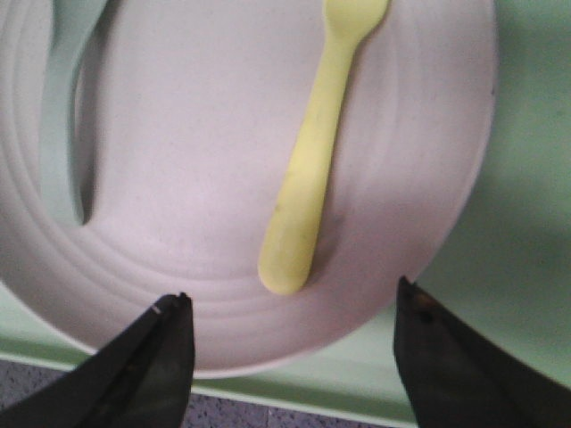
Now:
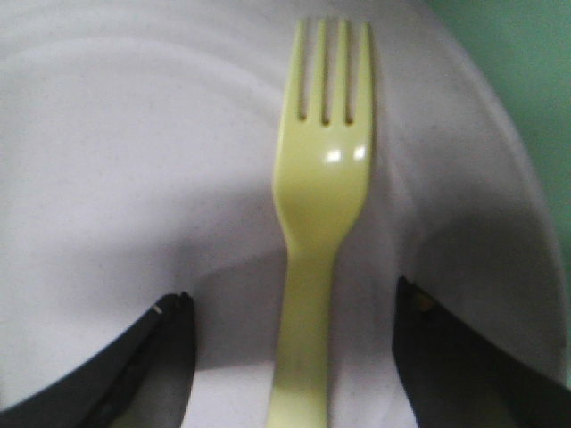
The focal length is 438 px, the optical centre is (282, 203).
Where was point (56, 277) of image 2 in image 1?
[165, 56]
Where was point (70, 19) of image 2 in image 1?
out of view
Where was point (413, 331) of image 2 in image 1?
on the gripper
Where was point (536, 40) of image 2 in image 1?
out of view
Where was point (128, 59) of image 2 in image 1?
out of view
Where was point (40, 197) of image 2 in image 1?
out of view
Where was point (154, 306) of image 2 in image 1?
on the gripper
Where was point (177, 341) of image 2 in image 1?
on the gripper
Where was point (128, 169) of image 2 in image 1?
out of view
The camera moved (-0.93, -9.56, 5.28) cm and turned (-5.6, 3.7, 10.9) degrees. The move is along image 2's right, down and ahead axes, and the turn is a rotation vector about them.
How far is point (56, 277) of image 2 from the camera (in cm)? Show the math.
In image 1: (165, 56)
Lens distortion: small
Without the rotation = (165, 56) rotated by (5.6, -3.7, -10.9) degrees = (98, 32)
Parallax in y = 32 - 277 = -245 px
Pixels from centre = 32 - 203 = -171 px
Depth = (focal length * move down - pixels from centre * move ahead) / parallax = (438 * (-9.56) - (-171) * 5.28) / (-245) = (-4187.28 - (-902.88)) / (-245) = -3284.4 / (-245) = 13.4 cm
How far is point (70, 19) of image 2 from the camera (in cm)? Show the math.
In image 1: out of view, so can't triangulate
Estimated depth ≈ 12.3 cm
